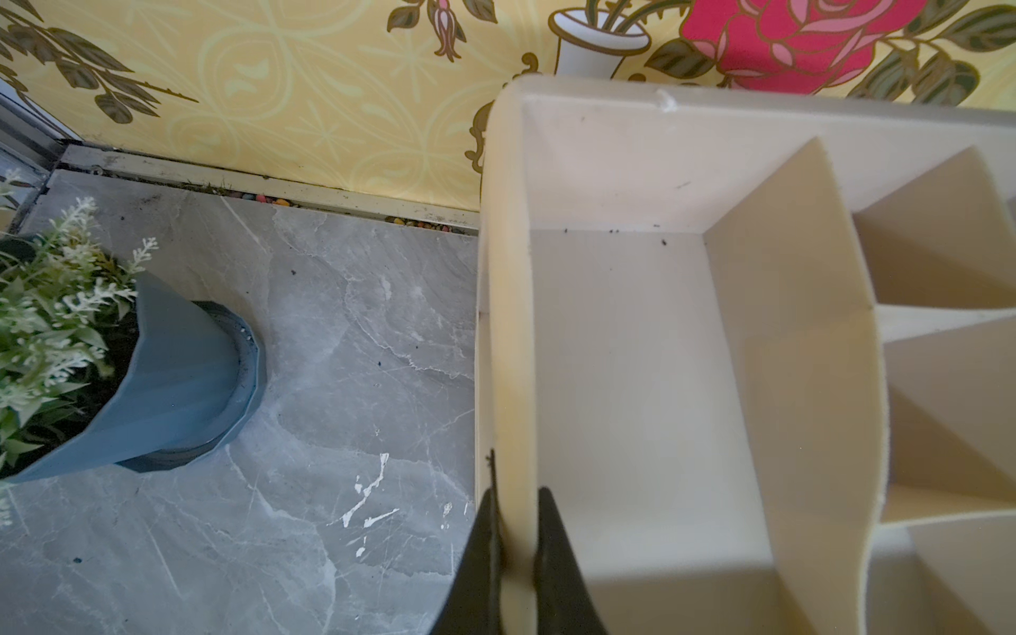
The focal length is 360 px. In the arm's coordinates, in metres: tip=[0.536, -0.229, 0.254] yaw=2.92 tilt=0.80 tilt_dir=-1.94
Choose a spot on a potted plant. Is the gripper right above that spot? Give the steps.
Potted plant: pixel (132, 371)
Going straight down, the gripper lands at: (511, 508)
Gap right in the picture ≈ -0.196 m
Gap up in the picture ≈ 0.049 m
Picture right, in the arm's axes = (cos(yaw), sin(yaw)) = (cos(2.92), sin(2.92)) = (-0.976, 0.220)
Picture up, in the arm's axes = (-sin(yaw), cos(yaw)) = (-0.220, -0.976)
Move = gap right * picture right + gap up * picture up = -0.196 * (-0.976, 0.220) + 0.049 * (-0.220, -0.976) = (0.181, -0.091) m
New position = tip + move = (0.536, -0.229) + (0.181, -0.091) = (0.717, -0.320) m
Distance to move = sqrt(0.181^2 + (-0.091)^2) = 0.203 m
Lined up (within 0.02 m)? 0.203 >= 0.02, so no
